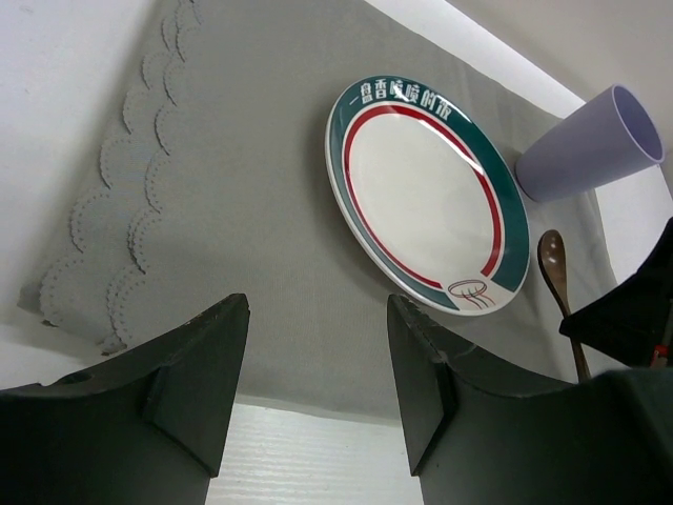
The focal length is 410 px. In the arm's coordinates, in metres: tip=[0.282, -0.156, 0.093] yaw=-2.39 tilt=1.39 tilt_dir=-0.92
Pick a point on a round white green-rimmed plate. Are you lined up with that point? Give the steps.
Round white green-rimmed plate: pixel (426, 192)
Where the gripper would land if lowered straight down: (250, 351)
Gap right in the picture ≈ 0.130 m
Gap up in the picture ≈ 0.143 m
Picture right, in the arm's axes = (cos(yaw), sin(yaw)) = (cos(-2.39), sin(-2.39)) = (-0.731, -0.683)
Picture up, in the arm's axes = (-sin(yaw), cos(yaw)) = (0.683, -0.731)
Move = gap right × picture right + gap up × picture up = 0.130 × (-0.731, -0.683) + 0.143 × (0.683, -0.731) = (0.003, -0.193) m
New position = tip + move = (0.282, -0.156) + (0.003, -0.193) = (0.285, -0.349) m
Distance to move = √(0.003² + (-0.193)²) = 0.193 m
Lined up (within 0.02 m)? 0.193 ≥ 0.02, so no
